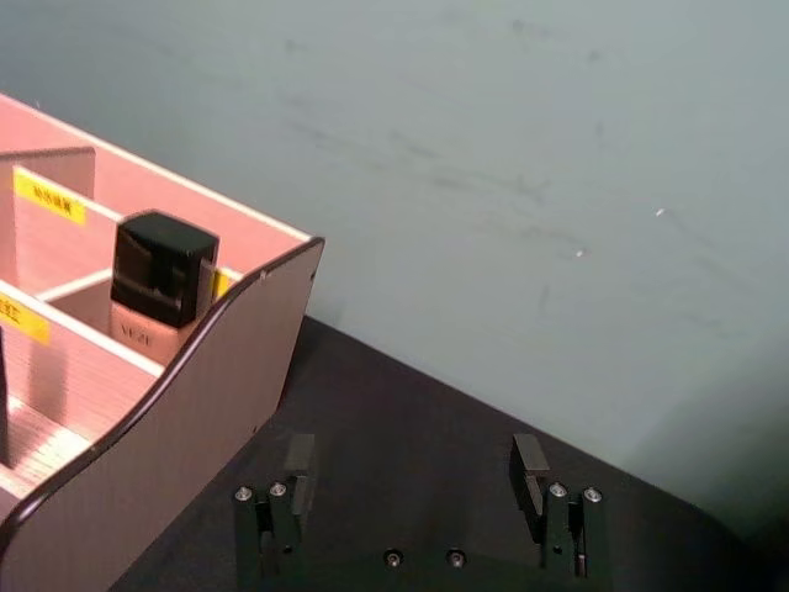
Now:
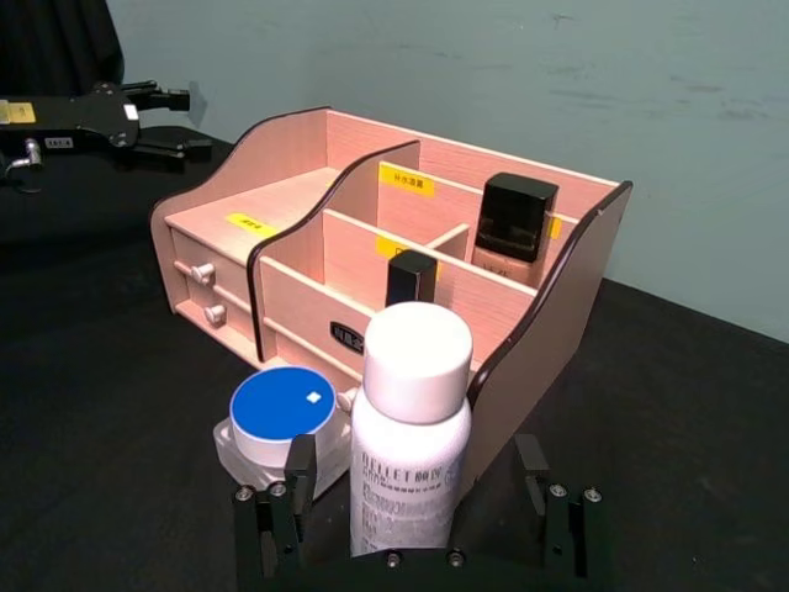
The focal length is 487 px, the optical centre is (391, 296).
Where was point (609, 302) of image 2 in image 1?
[325, 354]
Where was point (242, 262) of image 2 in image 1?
out of view
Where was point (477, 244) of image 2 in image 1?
[113, 298]
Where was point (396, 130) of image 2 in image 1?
[63, 130]
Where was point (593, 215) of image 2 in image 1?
[254, 278]
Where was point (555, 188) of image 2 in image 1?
[214, 238]
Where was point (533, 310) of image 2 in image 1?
[147, 400]
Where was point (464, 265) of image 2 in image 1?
[80, 329]
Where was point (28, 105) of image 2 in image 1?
out of view
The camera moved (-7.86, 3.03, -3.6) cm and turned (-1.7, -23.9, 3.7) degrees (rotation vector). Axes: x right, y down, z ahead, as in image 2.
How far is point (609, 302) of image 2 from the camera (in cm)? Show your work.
Match in image 1: (325, 354)
Lens distortion: small
Corrected for the turn = (325, 354) rotated by (1.7, 23.9, -3.7) degrees = (536, 338)
Disparity in x = 536 - 609 = -73 px
Pixels from centre = 536 - 391 = 145 px
Depth = (focal length · move right - pixels from centre · move ahead) / disparity = (487 · (-7.86) - 145 · (-3.6)) / (-73) = (-3827.82 - (-522)) / (-73) = -3305.82 / (-73) = 45.3 cm
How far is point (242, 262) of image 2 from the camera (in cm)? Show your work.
Match in image 1: out of view, so can't triangulate
Depth ≈ 31.6 cm
